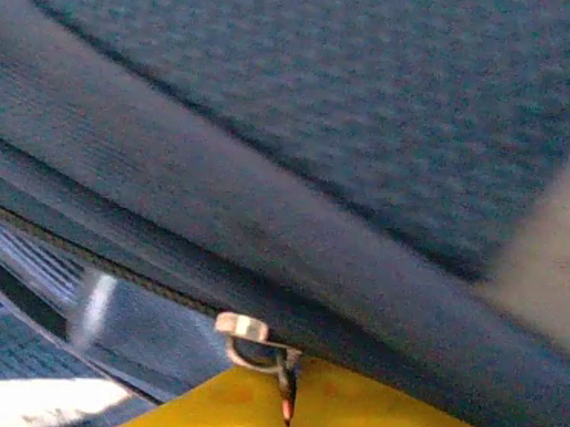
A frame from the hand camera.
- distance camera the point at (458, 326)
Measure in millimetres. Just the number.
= 67
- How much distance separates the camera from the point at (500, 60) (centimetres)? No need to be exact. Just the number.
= 7
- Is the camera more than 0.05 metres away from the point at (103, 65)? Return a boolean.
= true
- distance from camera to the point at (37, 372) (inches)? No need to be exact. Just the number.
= 7
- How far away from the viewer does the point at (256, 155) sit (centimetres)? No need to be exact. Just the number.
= 7
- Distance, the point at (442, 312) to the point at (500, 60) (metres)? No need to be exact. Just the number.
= 0.03
